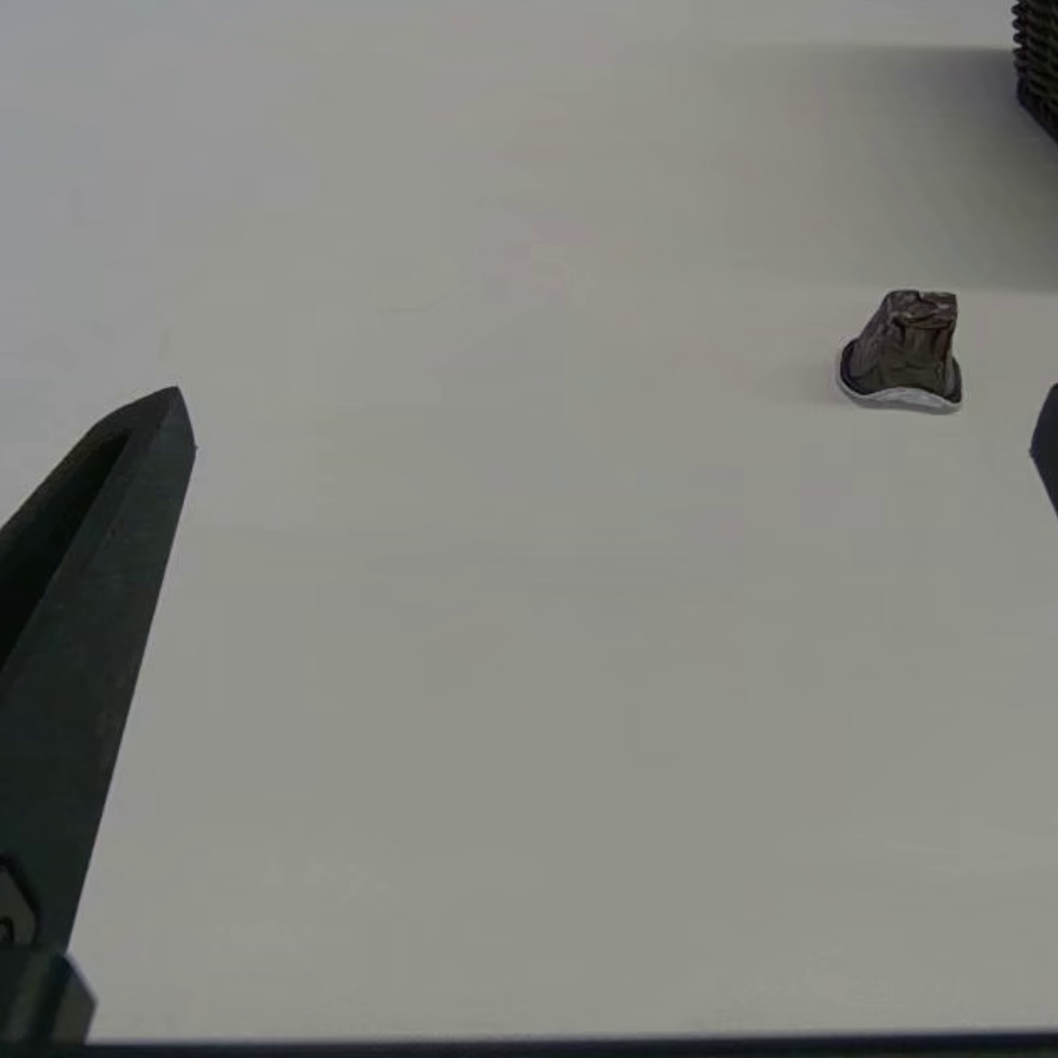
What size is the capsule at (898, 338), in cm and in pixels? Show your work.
Real size ≈ 3.2 cm
Endpoints: (898, 290), (898, 407)
Size in the image = 407 − 290 = 117 px
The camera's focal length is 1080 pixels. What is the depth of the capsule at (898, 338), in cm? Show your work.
Distance = focal length × real size / size in the image = 1080 × 3.2 / 117 = 29.5 cm
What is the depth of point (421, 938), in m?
0.181
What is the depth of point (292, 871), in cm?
19.0
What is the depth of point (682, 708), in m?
0.218
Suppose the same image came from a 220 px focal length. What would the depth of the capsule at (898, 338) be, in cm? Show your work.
Distance = focal length × real size / size in the image = 220 × 3.2 / 117 = 6.0 cm
